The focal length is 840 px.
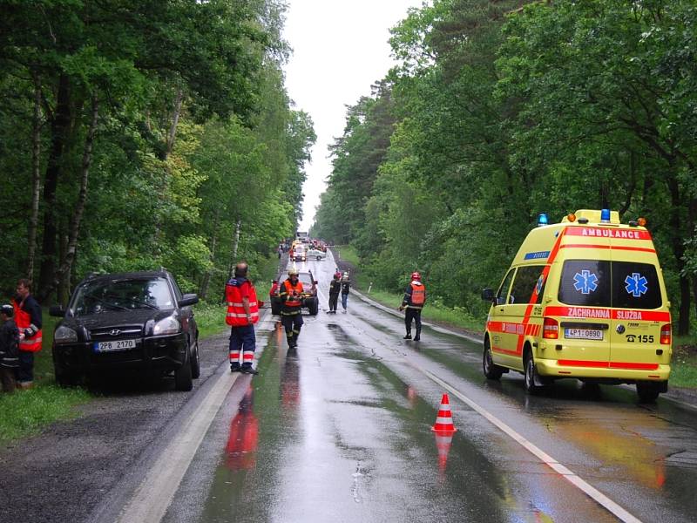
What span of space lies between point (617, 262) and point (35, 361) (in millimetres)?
10467

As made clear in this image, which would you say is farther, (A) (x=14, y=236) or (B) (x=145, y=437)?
(A) (x=14, y=236)

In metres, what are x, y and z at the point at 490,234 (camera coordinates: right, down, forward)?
(5.77, -1.08, 34.22)

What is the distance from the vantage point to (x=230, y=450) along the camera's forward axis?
7738 mm

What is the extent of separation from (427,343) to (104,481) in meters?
16.7

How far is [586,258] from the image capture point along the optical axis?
12.3m

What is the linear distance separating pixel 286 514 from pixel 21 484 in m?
2.23

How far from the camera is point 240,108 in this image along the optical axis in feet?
60.2

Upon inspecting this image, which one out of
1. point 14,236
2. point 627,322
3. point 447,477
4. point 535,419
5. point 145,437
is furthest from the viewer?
point 14,236

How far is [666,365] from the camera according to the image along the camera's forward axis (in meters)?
12.1

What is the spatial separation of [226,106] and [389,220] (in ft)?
154

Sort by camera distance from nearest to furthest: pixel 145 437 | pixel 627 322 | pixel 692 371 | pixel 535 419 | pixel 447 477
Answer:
pixel 447 477, pixel 145 437, pixel 535 419, pixel 627 322, pixel 692 371

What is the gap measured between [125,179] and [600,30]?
43.2 feet

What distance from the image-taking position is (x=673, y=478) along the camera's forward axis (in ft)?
23.7

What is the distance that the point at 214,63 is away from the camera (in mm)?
17062

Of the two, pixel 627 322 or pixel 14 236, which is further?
pixel 14 236

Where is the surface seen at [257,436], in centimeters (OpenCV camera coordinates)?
(-91, 175, 848)

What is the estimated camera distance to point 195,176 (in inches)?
1435

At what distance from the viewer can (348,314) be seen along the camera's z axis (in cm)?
3850

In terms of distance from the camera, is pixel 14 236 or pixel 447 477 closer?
pixel 447 477

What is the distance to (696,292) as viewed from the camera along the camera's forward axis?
73.5 feet

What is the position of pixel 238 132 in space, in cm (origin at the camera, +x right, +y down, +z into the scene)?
(-549, -645, 4209)

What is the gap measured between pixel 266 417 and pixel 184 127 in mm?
29100
